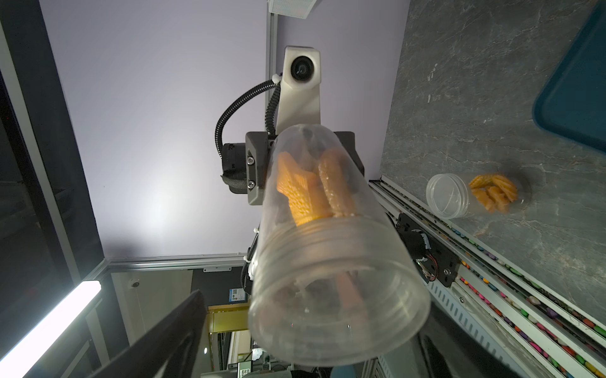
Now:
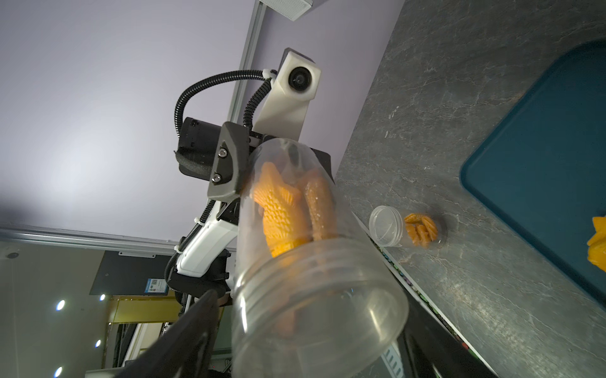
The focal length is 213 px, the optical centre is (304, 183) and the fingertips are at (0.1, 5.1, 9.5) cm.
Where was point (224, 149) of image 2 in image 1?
[251, 156]
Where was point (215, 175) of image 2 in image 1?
[249, 182]
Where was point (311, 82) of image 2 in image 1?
[313, 67]
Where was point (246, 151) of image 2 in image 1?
[264, 150]
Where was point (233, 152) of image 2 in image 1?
[254, 155]
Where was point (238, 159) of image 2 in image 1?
[257, 158]
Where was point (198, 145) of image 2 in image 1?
[238, 165]
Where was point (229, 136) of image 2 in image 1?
[250, 143]
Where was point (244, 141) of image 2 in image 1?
[263, 143]
